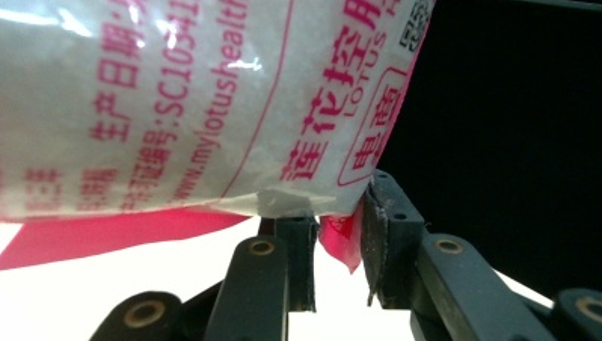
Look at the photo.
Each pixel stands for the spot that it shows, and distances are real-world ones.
Measure how far the spot at (451, 252) and the spot at (12, 50) are from each other.
80 millimeters.
checking depth order, the spot at (12, 50) or the spot at (451, 252) nearer the camera?
The spot at (12, 50).
Estimate how far from the lens the spot at (103, 258) is.
192 millimeters.
Check whether the distance from the camera to the spot at (460, 276) exceeds 100 millimeters.
No.
How much is the distance from the spot at (402, 307) to the spot at (8, 288)?
186 millimeters.
Guess how far the spot at (412, 285) is from the lens.
77 millimeters.
Now determine: the spot at (402, 307) or the spot at (8, 288), which is farther from the camera?
The spot at (8, 288).
